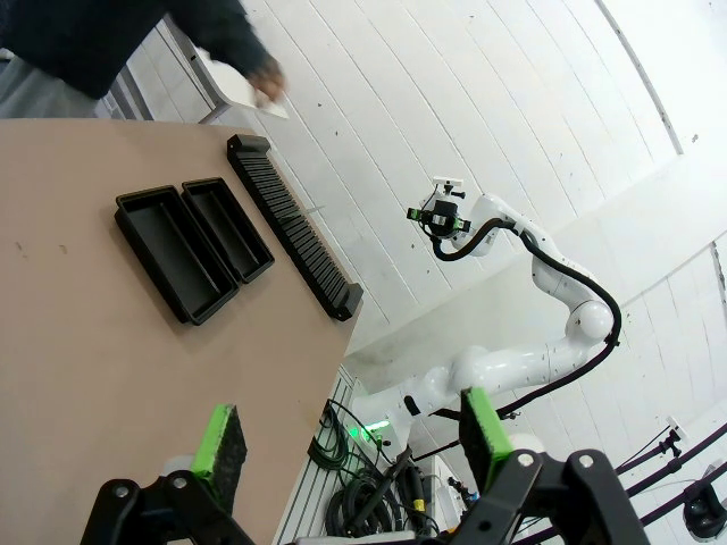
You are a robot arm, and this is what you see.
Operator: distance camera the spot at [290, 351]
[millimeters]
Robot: 677 mm from the camera.
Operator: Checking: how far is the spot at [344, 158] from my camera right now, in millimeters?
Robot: Depth: 1971 mm.
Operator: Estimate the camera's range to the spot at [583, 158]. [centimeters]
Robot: Looks like 175.2 cm.
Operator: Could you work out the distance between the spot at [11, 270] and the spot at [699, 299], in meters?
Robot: Around 2.669 m.
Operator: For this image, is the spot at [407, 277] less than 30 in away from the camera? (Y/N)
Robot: N
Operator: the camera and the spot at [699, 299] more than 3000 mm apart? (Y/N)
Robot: N
